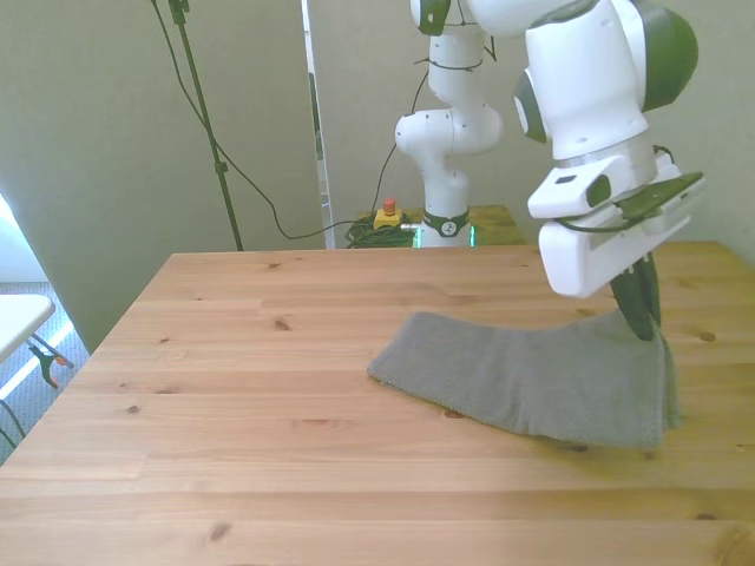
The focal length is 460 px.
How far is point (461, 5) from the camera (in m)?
0.752
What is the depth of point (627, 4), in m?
0.511
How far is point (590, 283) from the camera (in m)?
0.440
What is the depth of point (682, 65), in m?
0.458
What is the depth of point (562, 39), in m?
0.403
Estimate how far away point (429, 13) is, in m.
0.769
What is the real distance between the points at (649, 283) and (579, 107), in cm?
20.5
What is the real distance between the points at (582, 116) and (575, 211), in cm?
8.8
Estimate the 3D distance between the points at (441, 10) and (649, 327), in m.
0.585
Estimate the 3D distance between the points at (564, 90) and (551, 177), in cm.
8.3
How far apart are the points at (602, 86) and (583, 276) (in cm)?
16.8
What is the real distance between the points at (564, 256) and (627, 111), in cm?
13.9
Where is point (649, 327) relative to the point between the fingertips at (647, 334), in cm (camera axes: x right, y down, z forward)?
-0.7, -0.9, -1.7
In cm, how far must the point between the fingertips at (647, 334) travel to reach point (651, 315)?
2.6
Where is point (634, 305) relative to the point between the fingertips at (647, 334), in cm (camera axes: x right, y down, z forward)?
-2.7, -3.3, -2.3
